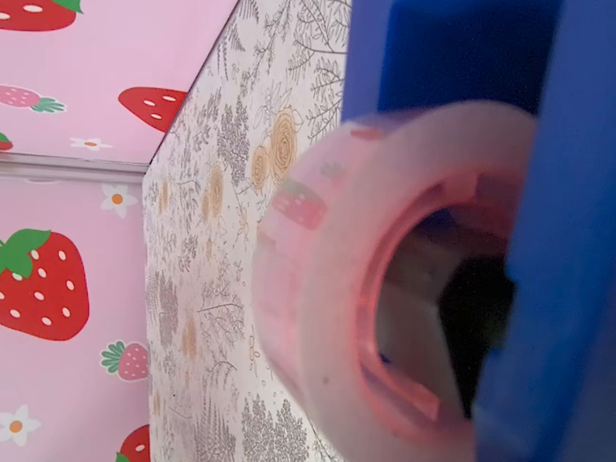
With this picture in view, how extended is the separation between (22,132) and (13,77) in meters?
0.189

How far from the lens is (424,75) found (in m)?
0.075

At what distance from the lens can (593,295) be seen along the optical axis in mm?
43

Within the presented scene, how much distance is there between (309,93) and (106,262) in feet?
2.455

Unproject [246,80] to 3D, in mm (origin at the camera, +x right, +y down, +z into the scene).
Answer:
(-42, -96, 350)

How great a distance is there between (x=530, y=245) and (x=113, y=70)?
59.4 centimetres

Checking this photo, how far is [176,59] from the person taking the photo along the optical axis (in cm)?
54.1

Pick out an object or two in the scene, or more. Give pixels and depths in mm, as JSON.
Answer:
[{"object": "roll", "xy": [317, 308], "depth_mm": 57}]

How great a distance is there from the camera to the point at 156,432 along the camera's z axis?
76.2cm

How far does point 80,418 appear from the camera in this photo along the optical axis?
33.20 inches

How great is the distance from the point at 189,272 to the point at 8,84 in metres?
0.312

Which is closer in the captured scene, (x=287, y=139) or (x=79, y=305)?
(x=287, y=139)

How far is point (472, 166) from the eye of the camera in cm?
5.9

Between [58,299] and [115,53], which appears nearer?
[115,53]

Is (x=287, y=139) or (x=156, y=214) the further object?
(x=156, y=214)

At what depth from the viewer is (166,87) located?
0.610 metres

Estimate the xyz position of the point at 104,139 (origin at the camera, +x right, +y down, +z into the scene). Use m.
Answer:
(-0.317, -0.130, 0.784)

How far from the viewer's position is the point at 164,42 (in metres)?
0.505
